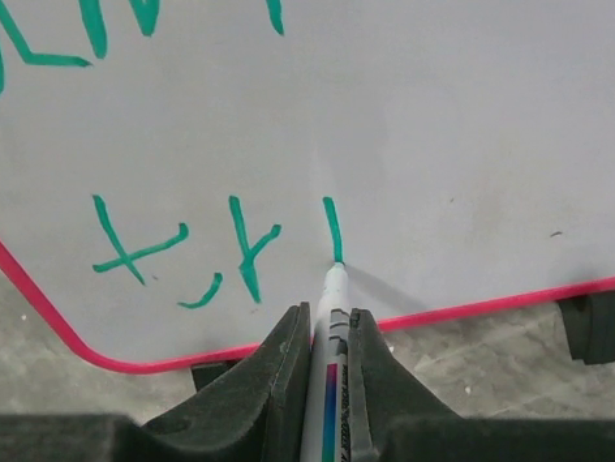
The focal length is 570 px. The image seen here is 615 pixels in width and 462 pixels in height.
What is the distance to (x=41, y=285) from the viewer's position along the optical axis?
202 millimetres

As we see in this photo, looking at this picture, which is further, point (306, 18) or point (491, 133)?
point (491, 133)

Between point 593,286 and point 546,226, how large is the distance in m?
0.04

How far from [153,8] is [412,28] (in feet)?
0.21

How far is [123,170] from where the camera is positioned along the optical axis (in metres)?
0.17

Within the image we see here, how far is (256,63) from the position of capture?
151mm

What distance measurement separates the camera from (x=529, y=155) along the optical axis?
0.17 metres

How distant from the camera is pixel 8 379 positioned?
0.27 m

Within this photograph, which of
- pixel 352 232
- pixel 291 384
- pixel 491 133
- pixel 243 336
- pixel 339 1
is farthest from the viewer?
pixel 243 336

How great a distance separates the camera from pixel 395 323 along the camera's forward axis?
221 mm

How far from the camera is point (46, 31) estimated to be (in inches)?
5.68

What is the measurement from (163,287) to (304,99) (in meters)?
0.09

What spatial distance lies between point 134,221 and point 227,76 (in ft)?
0.20

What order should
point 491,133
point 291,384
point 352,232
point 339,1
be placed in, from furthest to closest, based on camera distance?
1. point 352,232
2. point 491,133
3. point 339,1
4. point 291,384

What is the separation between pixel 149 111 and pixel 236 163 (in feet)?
0.09

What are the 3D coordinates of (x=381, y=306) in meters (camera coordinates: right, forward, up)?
(0.028, 0.214, -0.029)

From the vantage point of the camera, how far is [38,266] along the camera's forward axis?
0.20 m

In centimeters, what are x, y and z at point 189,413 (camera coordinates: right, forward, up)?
(-1.7, 8.0, -2.6)

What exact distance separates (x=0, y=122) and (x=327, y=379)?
4.50 inches

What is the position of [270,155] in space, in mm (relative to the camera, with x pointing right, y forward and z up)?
(-11, 170, 22)

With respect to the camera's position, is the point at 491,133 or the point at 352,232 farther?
the point at 352,232

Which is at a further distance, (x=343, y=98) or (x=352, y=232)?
(x=352, y=232)

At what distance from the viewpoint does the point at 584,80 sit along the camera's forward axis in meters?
0.15
